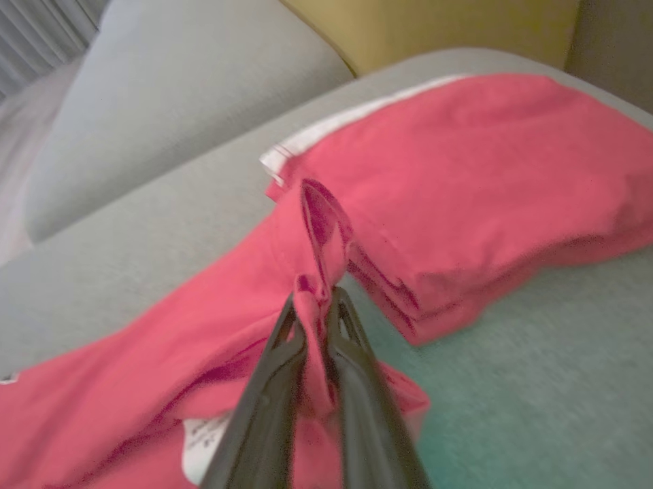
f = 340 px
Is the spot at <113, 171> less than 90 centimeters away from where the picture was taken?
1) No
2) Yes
2
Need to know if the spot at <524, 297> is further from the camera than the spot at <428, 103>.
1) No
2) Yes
1
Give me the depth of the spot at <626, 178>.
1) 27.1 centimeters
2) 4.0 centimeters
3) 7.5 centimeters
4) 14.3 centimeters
4
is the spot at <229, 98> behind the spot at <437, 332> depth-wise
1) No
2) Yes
2
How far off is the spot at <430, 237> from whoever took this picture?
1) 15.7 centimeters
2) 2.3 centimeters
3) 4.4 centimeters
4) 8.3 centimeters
1
